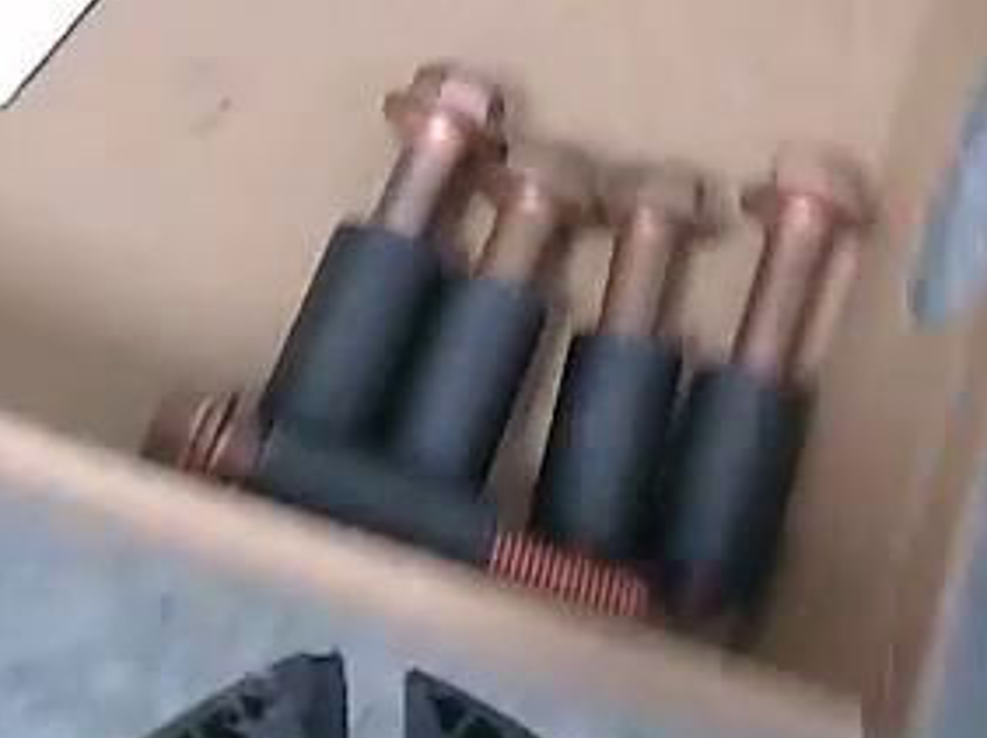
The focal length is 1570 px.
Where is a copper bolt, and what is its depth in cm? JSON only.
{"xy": [817, 201], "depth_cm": 26.3}
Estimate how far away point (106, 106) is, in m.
0.253
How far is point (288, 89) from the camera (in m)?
0.258
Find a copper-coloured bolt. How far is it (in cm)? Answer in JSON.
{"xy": [663, 211], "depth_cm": 25.4}
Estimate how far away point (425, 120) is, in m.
0.247
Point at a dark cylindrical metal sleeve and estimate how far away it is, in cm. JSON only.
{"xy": [376, 281], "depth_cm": 24.0}
